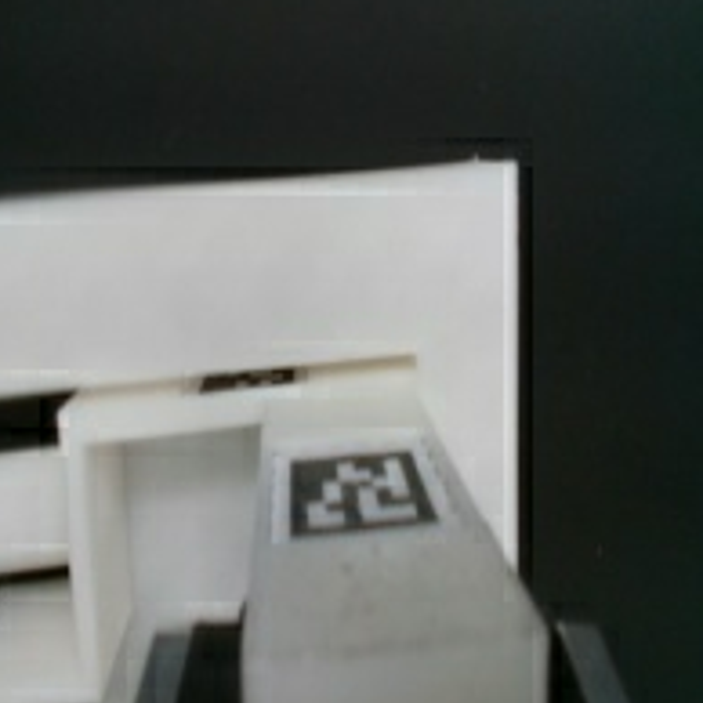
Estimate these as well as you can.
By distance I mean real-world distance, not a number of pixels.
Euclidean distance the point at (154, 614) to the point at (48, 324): 52 millimetres
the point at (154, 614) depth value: 143 millimetres
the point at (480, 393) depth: 117 millimetres
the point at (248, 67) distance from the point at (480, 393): 68 millimetres
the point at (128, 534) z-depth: 141 millimetres
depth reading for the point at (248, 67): 134 millimetres
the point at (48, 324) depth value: 111 millimetres
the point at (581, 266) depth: 145 millimetres
